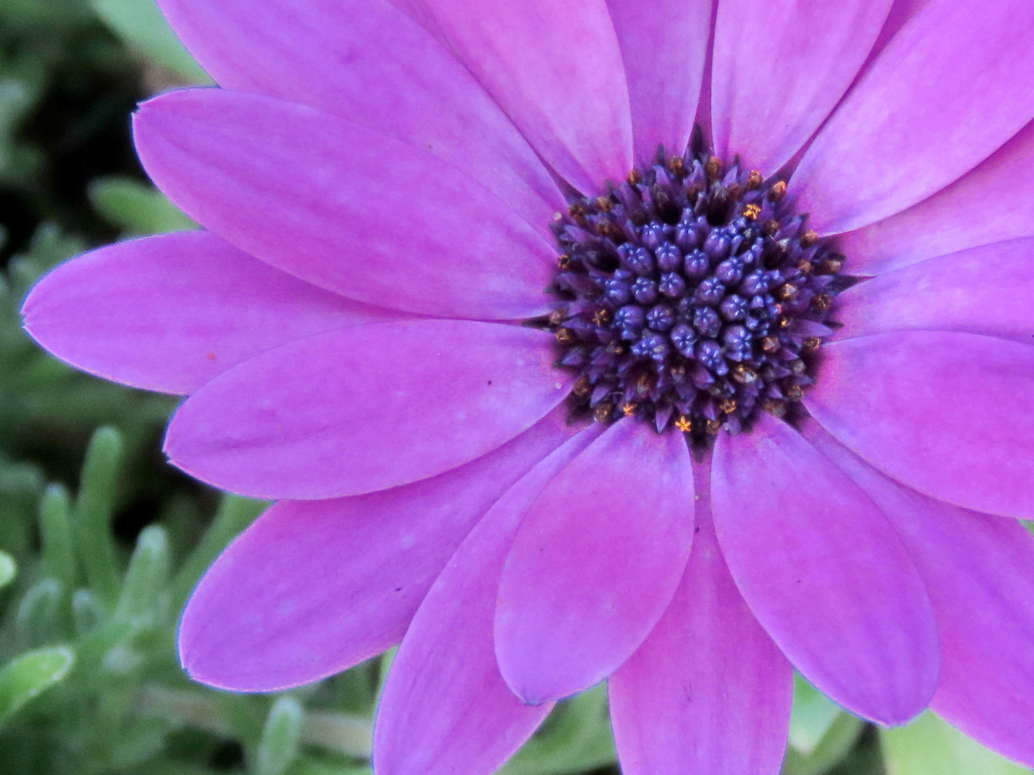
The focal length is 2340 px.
Are the camera and the point at (x=499, y=97) separated by more than 8 cm?
Answer:
yes
Are the camera and the flower center disc separated by more than 20 cm?
Answer:
no
Are the camera and the point at (x=1001, y=17) separated by more than 23 cm?
Answer:
no
Are the camera and the point at (x=826, y=396) separated by more than 24 cm?
Answer:
no
Are the camera and the point at (x=229, y=458) separated by more than 5.5 cm?
Answer:
yes
Report the point-to-point distance between the point at (x=229, y=458) and the point at (x=1001, y=17). Measure in cm. A rough figure will do.
Answer:
approximately 4 cm
If you stretched a string from the point at (x=499, y=97) straight to the point at (x=826, y=396), how long would it be in cm? A rough figure will do.
Answer:
approximately 2 cm
